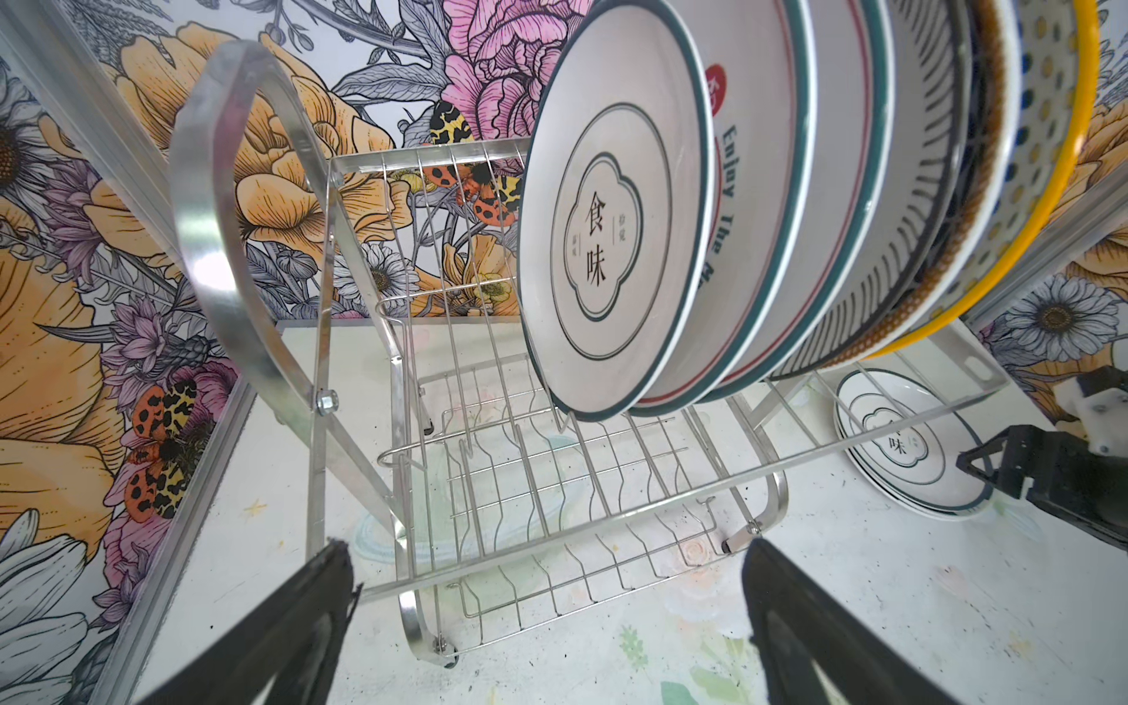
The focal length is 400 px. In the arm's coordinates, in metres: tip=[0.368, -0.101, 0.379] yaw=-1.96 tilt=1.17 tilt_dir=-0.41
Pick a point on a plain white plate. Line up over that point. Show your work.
Plain white plate: at (852, 133)
Going straight down, the gripper lands at: (526, 671)
Error right in the image ~ 0.091 m
Error up in the image ~ 0.099 m
Image right, in the arm's axes = (cos(yaw), sin(yaw)) = (cos(-1.96), sin(-1.96)) = (-0.379, -0.925)
Image up, in the arm's axes = (-sin(yaw), cos(yaw)) = (0.925, -0.379)
Move = error right * image right + error up * image up = 0.091 * (-0.379, -0.925) + 0.099 * (0.925, -0.379) = (0.057, -0.122) m
Target = tip + move = (0.368, -0.101) + (0.057, -0.122) = (0.425, -0.223) m
Distance to move = sqrt(0.057**2 + (-0.122)**2) = 0.135 m
Lined up before the move (within 0.02 m)? 0.135 >= 0.02, so no
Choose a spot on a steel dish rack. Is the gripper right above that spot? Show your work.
Steel dish rack: at (483, 453)
Going straight down, the gripper lands at: (526, 671)
Error right in the image ~ -0.059 m
Error up in the image ~ 0.201 m
Image right, in the arm's axes = (cos(yaw), sin(yaw)) = (cos(-1.96), sin(-1.96)) = (-0.379, -0.925)
Image up, in the arm's axes = (-sin(yaw), cos(yaw)) = (0.925, -0.379)
Move = error right * image right + error up * image up = -0.059 * (-0.379, -0.925) + 0.201 * (0.925, -0.379) = (0.208, -0.022) m
Target = tip + move = (0.368, -0.101) + (0.208, -0.022) = (0.576, -0.123) m
Distance to move = sqrt(0.208**2 + (-0.022)**2) = 0.209 m
Lined up (within 0.02 m)? 0.209 >= 0.02, so no
